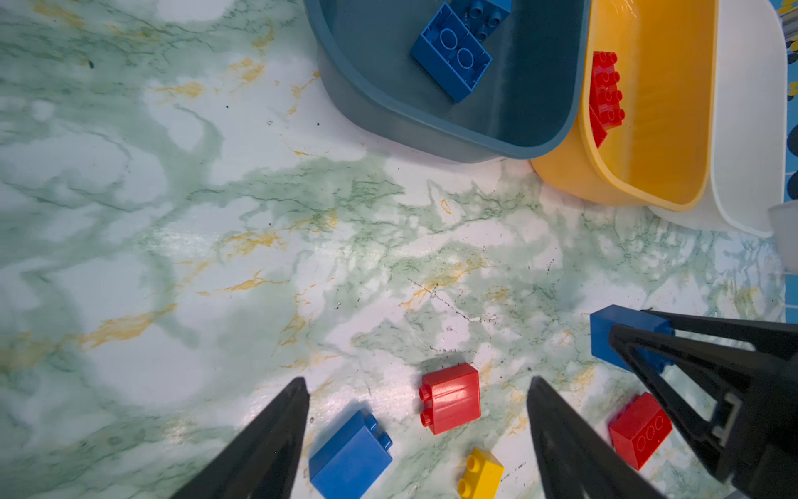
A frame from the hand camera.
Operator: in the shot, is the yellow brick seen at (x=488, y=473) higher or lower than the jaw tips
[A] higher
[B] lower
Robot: B
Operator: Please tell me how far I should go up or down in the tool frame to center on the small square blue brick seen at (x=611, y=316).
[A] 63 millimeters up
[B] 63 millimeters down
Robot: B
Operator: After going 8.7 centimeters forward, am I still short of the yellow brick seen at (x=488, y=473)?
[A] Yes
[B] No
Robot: B
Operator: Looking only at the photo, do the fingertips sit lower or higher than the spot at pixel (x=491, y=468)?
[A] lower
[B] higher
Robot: B
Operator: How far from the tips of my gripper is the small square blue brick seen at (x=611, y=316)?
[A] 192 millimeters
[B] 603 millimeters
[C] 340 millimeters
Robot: A
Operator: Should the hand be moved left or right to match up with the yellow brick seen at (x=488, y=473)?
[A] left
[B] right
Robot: B
